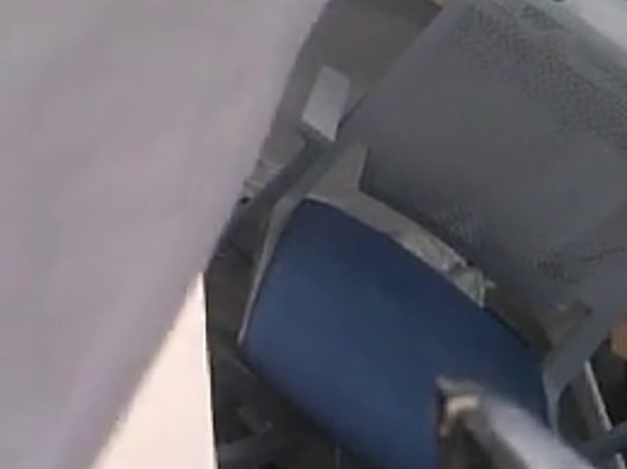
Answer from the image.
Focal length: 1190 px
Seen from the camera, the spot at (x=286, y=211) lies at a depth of 169 cm.
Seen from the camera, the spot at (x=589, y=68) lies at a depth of 168 cm.
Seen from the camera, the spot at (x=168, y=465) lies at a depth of 64 cm.
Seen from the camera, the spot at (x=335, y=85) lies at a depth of 159 cm.
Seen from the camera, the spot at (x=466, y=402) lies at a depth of 11 cm.
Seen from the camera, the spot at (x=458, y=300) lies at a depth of 183 cm.
